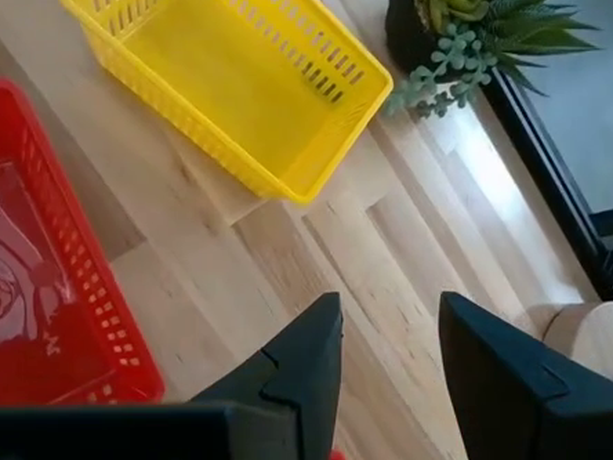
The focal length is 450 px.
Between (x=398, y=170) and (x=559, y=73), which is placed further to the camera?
(x=559, y=73)

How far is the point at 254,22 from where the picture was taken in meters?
0.305

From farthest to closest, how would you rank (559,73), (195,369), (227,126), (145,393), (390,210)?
(559,73), (390,210), (227,126), (195,369), (145,393)

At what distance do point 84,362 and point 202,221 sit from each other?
0.322 ft

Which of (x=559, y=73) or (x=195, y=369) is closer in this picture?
(x=195, y=369)

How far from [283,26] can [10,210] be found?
0.627 ft

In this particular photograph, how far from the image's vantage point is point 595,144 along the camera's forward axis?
6.982 ft

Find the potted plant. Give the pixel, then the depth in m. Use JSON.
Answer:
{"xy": [470, 25], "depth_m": 0.315}

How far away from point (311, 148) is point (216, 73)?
7.9 cm

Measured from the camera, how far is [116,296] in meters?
0.201

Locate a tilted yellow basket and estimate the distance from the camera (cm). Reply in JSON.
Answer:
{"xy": [228, 75], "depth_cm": 30.7}

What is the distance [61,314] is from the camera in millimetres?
240

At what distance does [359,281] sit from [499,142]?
208mm

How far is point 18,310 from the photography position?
0.766 feet

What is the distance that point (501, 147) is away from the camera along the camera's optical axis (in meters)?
0.410

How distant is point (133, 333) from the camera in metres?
0.201

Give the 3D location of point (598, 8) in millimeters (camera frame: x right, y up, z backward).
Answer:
(1629, 1236, -2342)

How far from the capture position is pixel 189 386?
10.21 inches

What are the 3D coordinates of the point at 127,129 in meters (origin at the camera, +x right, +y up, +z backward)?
(-0.104, 0.059, -0.274)
